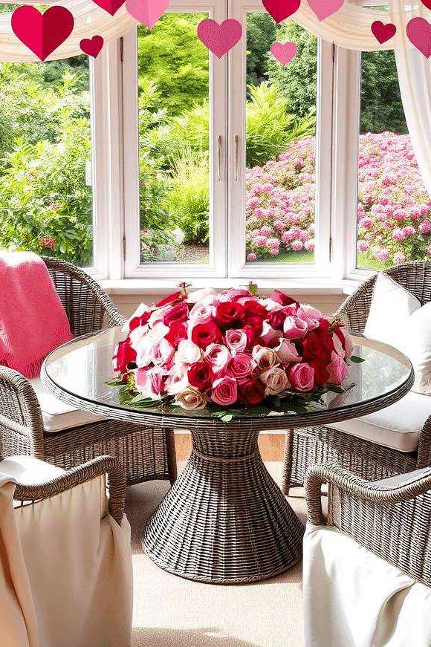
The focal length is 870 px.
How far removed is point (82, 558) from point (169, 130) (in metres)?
2.44

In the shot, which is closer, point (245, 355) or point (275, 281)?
point (245, 355)

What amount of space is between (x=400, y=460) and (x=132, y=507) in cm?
107

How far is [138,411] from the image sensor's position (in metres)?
2.51

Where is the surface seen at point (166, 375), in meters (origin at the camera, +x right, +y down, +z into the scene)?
(-0.14, 0.15, 2.53)

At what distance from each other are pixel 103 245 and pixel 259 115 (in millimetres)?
1010

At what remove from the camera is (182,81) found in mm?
4192

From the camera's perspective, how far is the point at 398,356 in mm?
3110

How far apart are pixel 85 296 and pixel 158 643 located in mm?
1542

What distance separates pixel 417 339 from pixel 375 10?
1609 millimetres

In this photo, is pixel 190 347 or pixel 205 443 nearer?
pixel 190 347

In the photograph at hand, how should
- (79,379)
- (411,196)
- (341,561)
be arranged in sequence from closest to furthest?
(341,561)
(79,379)
(411,196)

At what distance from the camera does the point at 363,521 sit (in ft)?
7.59

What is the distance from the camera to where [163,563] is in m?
3.05

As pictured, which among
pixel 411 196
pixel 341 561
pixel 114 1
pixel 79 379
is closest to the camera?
pixel 341 561

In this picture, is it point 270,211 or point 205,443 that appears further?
point 270,211

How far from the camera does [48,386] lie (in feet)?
9.18

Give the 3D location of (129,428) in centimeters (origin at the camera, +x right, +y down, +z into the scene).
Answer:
(-33, 41, 345)

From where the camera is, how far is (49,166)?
4170 millimetres

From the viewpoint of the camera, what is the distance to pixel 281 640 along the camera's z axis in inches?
105

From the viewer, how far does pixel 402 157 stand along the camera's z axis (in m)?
4.17

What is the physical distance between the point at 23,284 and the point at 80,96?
118cm

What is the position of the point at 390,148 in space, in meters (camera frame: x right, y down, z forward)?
(0.85, -0.85, 4.18)
